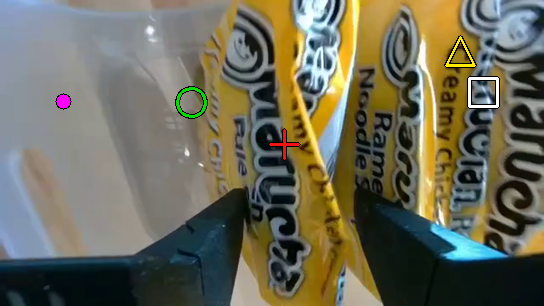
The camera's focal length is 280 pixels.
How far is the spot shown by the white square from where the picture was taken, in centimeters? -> 7.5 cm
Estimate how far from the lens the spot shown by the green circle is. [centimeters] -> 16.2 cm
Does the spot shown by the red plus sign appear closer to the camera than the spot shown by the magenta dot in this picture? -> yes
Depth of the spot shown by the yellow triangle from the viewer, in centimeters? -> 7.3 cm
